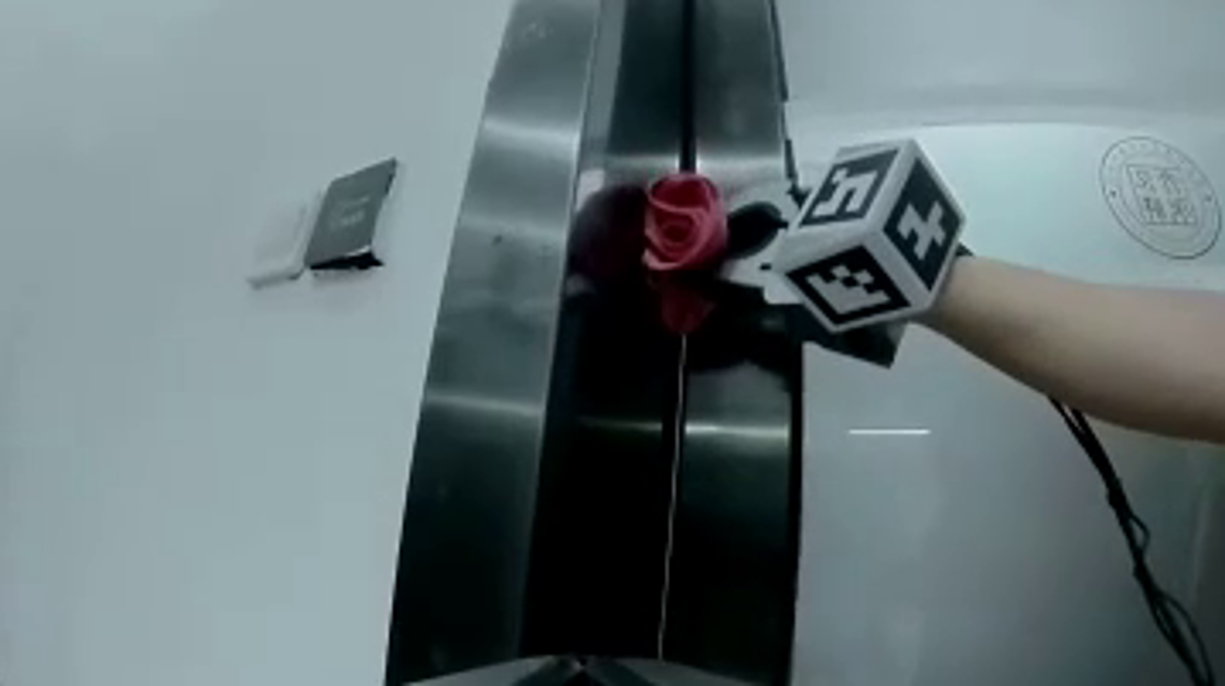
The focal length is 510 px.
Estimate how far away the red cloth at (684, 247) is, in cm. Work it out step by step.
Actual size: about 11.7 cm
Endpoints: (684, 175), (684, 332)
Size in pixels = 332 - 175 = 157 px
Distance = focal length * actual size / size in pixels = 510 * 11.7 / 157 = 38.0 cm
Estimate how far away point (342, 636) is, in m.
0.312
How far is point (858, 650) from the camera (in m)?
0.318
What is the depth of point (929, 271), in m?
0.232
